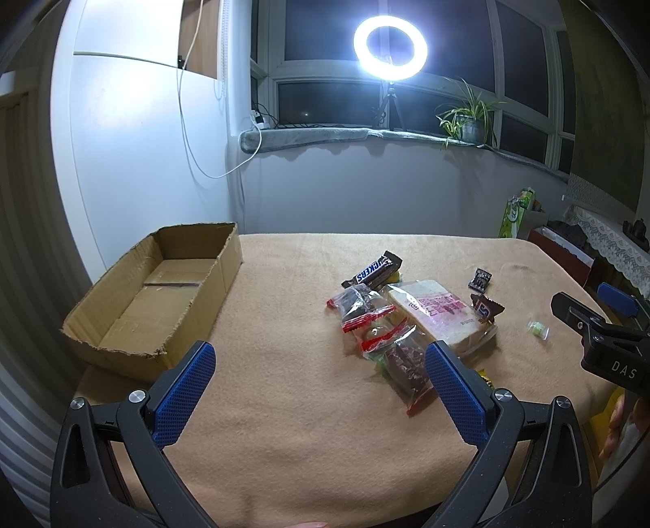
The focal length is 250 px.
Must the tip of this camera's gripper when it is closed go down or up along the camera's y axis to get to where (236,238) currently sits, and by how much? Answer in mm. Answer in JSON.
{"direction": "up", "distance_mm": 81}

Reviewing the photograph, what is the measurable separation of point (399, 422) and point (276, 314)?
180mm

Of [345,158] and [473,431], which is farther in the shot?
[345,158]

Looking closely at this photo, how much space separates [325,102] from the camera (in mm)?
1304

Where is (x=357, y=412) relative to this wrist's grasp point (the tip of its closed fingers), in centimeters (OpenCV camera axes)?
(3.1, 8.4, 5.3)

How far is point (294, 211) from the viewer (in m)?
0.868

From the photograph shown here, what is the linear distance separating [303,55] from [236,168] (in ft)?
3.369

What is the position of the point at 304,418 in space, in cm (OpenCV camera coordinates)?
(-1.3, 12.2, 17.9)

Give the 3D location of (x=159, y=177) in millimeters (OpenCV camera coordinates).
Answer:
(-315, -181, 392)

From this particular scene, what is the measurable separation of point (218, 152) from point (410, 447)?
0.812m

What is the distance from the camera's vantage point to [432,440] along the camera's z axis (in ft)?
0.501

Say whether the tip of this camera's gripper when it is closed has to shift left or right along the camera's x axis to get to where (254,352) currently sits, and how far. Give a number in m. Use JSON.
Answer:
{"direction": "left", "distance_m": 0.067}

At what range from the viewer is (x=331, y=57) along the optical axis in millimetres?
1105

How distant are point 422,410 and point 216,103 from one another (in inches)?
33.59

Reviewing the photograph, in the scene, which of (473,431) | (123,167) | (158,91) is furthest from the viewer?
(158,91)

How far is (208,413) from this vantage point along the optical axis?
6.93 inches

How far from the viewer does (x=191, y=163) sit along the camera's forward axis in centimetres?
51.4

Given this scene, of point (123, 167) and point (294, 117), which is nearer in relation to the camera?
point (123, 167)

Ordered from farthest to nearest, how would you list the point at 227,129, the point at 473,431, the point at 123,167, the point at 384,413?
the point at 227,129 > the point at 123,167 > the point at 384,413 > the point at 473,431

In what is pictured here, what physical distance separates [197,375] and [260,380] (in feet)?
0.453

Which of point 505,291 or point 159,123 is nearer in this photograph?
point 505,291

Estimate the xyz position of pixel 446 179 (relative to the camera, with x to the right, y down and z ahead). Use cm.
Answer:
(46.7, -33.6, 79.9)

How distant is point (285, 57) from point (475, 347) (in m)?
1.670

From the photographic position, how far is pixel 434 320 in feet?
0.738

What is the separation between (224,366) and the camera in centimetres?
22.2

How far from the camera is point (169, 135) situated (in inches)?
15.63

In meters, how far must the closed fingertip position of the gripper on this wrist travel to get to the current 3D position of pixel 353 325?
0.108
